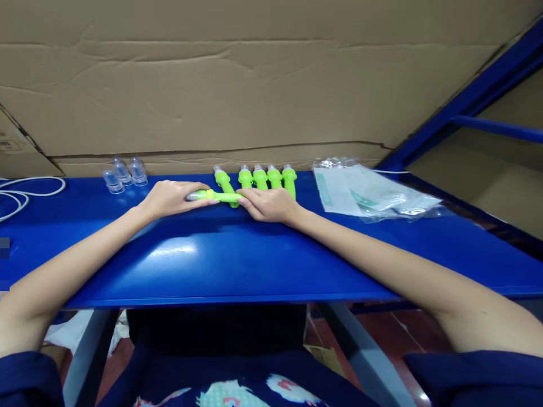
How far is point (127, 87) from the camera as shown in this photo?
0.811ft

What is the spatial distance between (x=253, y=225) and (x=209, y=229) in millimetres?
86

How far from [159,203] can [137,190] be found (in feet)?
0.832

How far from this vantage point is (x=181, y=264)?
0.257m

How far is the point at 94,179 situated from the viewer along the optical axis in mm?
366

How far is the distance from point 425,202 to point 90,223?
714 mm

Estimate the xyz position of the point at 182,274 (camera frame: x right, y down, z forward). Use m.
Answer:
(-0.127, 0.146, 0.248)

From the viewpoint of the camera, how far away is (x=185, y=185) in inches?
10.42

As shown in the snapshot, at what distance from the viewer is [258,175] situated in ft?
1.547

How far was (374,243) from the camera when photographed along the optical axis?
0.340 metres

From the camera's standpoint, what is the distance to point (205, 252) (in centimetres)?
28.5

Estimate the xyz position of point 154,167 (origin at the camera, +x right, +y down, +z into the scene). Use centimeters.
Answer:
(-30.1, -13.4, 41.1)

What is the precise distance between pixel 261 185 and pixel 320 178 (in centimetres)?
16.8

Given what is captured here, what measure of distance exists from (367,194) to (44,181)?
789 mm

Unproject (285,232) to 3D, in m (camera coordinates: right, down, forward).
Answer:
(0.021, 0.069, 0.363)

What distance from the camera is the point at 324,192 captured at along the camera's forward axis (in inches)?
20.01

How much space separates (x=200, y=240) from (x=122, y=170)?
29.9cm

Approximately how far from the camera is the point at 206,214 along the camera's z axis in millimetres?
353
